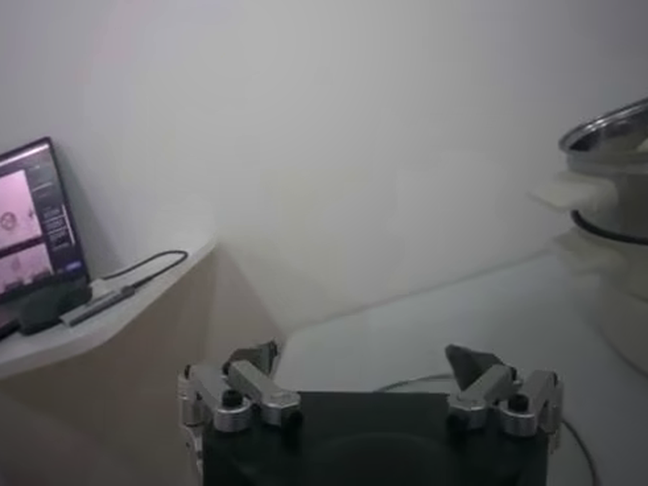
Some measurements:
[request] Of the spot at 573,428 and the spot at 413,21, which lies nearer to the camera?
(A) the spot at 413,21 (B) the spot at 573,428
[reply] B
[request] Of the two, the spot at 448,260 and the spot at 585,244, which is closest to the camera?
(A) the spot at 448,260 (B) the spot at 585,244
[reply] B
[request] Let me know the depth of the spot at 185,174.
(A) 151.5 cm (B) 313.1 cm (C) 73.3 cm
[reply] C
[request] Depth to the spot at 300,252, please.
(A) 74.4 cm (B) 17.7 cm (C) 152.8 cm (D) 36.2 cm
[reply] A
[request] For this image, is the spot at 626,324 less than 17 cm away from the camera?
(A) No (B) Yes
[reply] A
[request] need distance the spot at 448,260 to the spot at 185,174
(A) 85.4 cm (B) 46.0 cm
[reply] B
